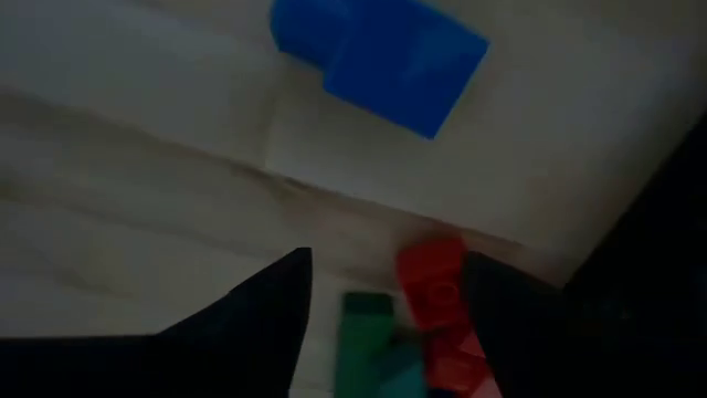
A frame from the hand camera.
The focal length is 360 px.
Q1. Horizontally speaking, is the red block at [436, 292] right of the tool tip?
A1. yes

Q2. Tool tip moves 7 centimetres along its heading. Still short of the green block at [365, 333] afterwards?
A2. no

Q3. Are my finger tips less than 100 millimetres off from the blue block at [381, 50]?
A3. yes

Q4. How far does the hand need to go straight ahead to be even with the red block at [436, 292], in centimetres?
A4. 4.2

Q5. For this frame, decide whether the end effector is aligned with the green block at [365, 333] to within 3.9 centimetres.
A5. no

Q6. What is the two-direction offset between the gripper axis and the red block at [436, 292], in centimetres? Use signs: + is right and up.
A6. (2.6, -4.1)

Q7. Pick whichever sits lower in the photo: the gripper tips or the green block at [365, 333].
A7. the green block at [365, 333]

